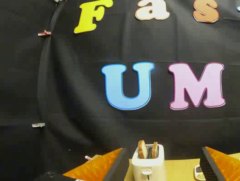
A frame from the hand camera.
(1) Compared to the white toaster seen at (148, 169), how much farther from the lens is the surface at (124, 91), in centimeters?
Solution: Something like 42.1 cm.
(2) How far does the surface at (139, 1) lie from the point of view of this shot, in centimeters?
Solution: About 95.4 cm.
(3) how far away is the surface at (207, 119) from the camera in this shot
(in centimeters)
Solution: 75.8 cm from the camera.
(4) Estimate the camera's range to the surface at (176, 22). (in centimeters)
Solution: Somewhere near 86.3 cm.
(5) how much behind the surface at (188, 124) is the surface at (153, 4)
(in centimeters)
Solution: It's 14.0 cm farther away.
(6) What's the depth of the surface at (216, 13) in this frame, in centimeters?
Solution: Looks like 80.3 cm.
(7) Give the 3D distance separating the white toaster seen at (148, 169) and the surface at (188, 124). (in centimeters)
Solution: Estimated: 45.3 cm.
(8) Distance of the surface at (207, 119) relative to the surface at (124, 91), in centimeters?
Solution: It comes to 53.5 cm.
